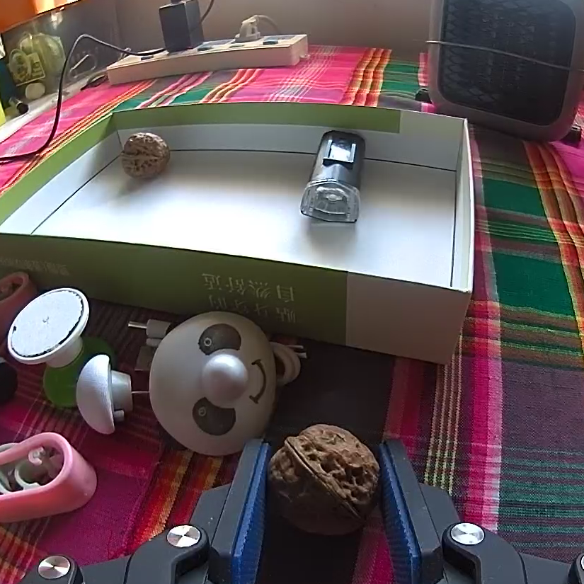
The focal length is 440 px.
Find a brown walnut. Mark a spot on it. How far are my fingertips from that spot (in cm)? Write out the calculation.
Where the fingertips would meet: pixel (322, 463), depth ≈ 12.9 cm
Brown walnut: pixel (323, 473), depth ≈ 10.4 cm
Forward = object depth - fingertip depth = 10.4 - 12.9 = -2.5 cm
Right of the fingertips ≈ 0.0 cm
Down from the fingertips ≈ -0.4 cm
Distance = √(forward² + right² + down²) = √((-2.5)² + 0.0² + (-0.4)²) = 2.5 cm
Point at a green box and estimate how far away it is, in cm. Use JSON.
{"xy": [214, 233], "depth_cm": 20.3}
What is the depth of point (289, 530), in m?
0.12
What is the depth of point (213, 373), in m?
0.12
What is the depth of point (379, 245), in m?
0.19
